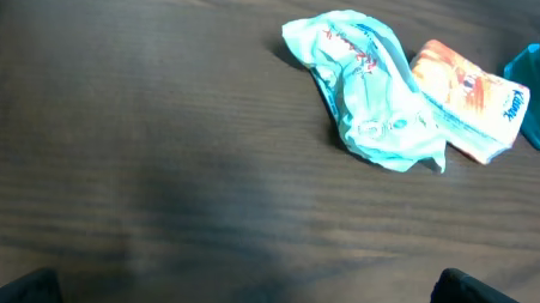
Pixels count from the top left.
For a two-finger grasp, how wide is the packet at (344, 44) (cm)? Format: JSON

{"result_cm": 4.9}

The packet at (344, 44): how long (cm)? Format: JSON

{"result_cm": 10.2}

Say the depth of the packet at (344, 44). (in cm) Format: JSON

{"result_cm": 22.5}

